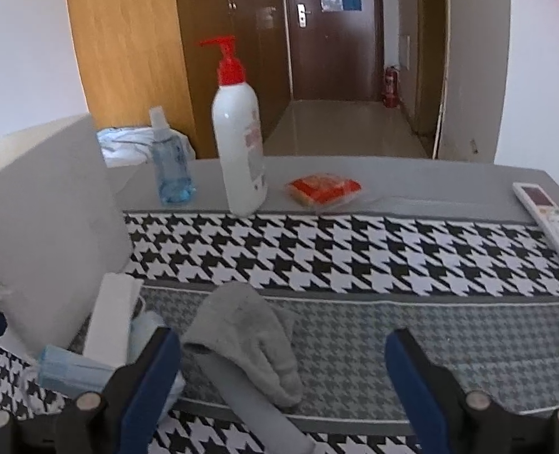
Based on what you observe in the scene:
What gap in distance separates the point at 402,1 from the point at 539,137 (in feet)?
8.03

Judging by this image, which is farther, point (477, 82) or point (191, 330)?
point (477, 82)

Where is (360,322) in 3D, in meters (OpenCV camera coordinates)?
(0.063, 0.074, 0.252)

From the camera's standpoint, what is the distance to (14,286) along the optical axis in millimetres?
189

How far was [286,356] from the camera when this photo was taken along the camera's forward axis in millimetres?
219

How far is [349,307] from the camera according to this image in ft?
0.88

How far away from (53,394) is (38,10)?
1593 millimetres

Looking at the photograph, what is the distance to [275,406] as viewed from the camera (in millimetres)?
199

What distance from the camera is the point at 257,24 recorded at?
2.24 metres

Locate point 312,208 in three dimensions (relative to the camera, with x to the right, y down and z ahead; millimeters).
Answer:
(37, -21, 387)

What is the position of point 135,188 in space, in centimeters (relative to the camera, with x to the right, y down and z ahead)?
(-22.2, -6.1, 49.3)

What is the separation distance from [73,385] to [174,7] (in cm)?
143.3

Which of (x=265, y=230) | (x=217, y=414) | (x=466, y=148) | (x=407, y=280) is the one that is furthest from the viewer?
(x=466, y=148)

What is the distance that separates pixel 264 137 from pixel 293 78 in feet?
4.47

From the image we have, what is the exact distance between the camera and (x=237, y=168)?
35.8cm

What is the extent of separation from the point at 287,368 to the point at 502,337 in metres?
0.17

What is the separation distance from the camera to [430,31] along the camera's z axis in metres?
2.11

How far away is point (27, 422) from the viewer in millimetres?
60

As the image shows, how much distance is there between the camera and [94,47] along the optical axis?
4.153ft

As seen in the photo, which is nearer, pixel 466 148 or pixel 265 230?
pixel 265 230

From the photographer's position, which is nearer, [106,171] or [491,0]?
[106,171]

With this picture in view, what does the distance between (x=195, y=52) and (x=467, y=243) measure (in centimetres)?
143.7

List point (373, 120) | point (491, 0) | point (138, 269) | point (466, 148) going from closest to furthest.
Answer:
point (138, 269)
point (491, 0)
point (466, 148)
point (373, 120)
